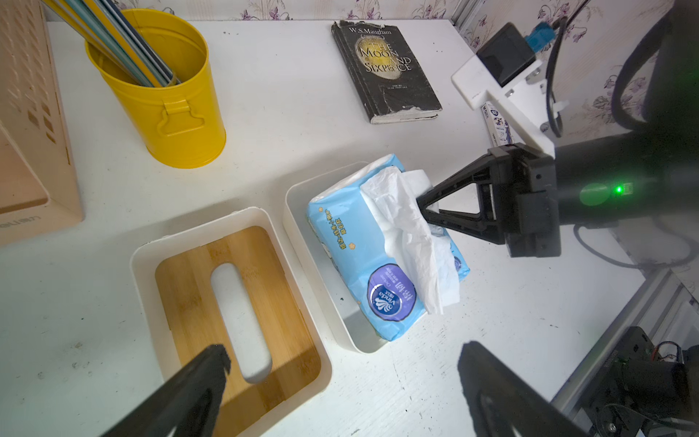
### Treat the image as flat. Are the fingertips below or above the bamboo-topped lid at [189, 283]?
below

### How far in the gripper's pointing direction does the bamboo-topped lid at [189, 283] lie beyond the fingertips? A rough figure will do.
5 inches

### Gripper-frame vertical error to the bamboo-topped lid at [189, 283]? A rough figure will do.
3 inches down

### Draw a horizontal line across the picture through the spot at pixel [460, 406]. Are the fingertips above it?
yes

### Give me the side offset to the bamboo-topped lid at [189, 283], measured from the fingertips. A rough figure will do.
6 inches left

